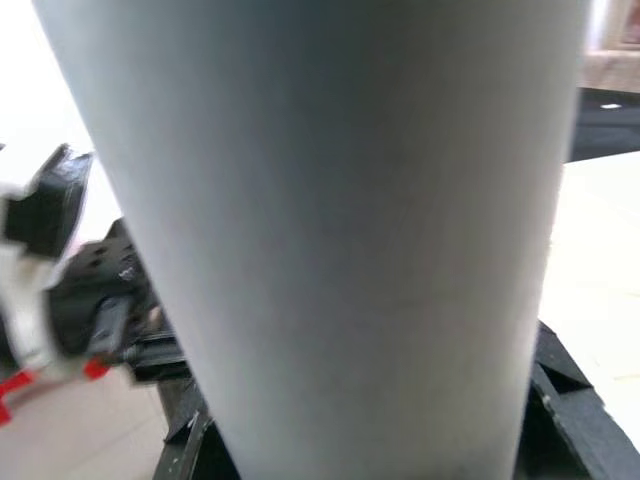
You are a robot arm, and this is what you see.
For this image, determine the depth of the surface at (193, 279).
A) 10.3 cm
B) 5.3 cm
B)
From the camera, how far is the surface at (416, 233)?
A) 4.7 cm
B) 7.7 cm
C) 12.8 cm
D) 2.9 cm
A)
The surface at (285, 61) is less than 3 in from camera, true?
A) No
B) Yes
B)
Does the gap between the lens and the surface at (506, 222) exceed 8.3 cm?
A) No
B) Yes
A)
